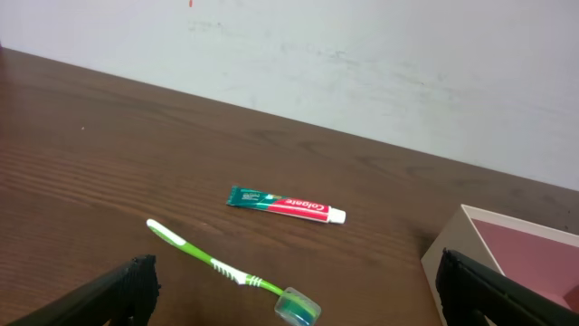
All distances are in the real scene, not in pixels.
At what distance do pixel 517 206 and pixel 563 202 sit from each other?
0.511 ft

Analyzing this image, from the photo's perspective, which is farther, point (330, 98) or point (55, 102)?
point (330, 98)

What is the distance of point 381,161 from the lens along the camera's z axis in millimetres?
557

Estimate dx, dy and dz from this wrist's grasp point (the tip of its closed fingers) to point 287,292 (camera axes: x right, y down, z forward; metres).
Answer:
(-0.003, 0.083, 0.170)

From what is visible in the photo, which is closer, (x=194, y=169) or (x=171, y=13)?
(x=194, y=169)

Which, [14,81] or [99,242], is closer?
[99,242]

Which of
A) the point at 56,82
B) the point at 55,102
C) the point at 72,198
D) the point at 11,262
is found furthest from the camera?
the point at 56,82

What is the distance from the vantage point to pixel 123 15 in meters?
0.535

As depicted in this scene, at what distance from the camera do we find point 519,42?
1.705 feet

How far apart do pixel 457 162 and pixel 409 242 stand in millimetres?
354

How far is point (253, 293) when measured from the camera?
269mm

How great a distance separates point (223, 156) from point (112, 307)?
38.2cm

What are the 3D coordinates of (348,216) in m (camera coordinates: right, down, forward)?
(0.077, 0.072, 0.398)

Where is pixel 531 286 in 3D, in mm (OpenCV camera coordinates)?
(300, 154, 364)

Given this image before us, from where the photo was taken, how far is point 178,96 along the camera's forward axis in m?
0.584

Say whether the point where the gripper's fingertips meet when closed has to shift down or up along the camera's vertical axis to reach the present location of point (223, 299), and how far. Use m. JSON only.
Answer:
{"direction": "down", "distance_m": 0.086}

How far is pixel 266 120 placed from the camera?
0.585 m

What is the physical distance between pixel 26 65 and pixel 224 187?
0.482 meters

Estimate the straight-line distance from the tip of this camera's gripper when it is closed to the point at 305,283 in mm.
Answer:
216

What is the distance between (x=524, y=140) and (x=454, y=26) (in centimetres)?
30.2

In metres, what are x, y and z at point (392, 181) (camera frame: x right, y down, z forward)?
(0.172, 0.031, 0.504)

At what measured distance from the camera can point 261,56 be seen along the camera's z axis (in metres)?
0.559

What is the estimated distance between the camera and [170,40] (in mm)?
553

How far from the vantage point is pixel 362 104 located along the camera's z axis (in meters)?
0.597

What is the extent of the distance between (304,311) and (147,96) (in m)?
0.484

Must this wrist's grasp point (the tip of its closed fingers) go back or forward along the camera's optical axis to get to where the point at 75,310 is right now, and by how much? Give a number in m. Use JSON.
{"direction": "back", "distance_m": 0.034}

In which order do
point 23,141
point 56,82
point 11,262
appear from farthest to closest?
1. point 56,82
2. point 23,141
3. point 11,262
